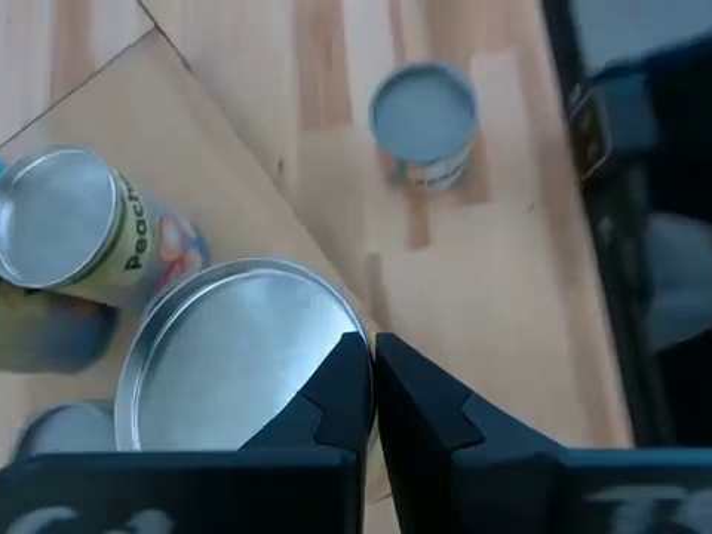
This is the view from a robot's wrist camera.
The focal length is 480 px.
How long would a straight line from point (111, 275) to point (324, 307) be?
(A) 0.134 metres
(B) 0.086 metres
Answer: (A)
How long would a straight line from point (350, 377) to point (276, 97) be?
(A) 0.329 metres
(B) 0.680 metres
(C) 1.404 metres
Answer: (A)
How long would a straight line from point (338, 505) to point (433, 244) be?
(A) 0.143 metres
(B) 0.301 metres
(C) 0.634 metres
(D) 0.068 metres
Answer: (B)
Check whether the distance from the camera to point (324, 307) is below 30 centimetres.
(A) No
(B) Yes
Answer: (B)
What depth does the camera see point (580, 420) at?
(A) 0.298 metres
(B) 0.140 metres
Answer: (A)
